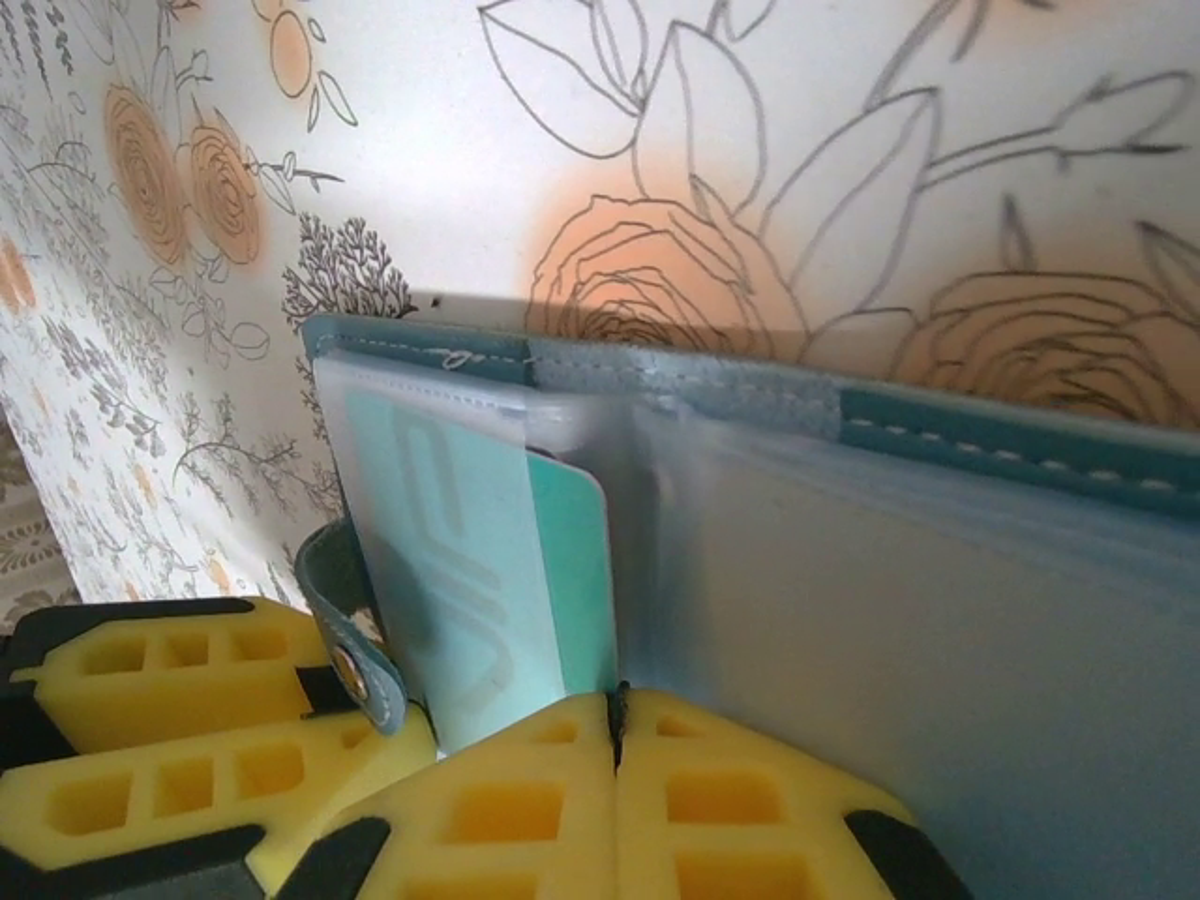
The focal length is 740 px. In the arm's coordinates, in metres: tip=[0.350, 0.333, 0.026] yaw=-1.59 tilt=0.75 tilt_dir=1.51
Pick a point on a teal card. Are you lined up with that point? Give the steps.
Teal card: pixel (569, 582)
Spot straight below the gripper: (672, 680)
Error right in the picture ≈ -0.006 m
Error up in the picture ≈ 0.020 m
Picture right, in the arm's axes = (cos(yaw), sin(yaw)) = (cos(-1.59), sin(-1.59)) = (-0.019, -1.000)
Picture up, in the arm's axes = (-sin(yaw), cos(yaw)) = (1.000, -0.019)
Move = error right × picture right + error up × picture up = -0.006 × (-0.019, -1.000) + 0.020 × (1.000, -0.019) = (0.020, 0.006) m
Target = tip + move = (0.350, 0.333) + (0.020, 0.006) = (0.370, 0.339) m
Distance to move = √(0.020² + 0.006²) = 0.021 m
Lined up (within 0.02 m)? 0.021 ≥ 0.02, so no
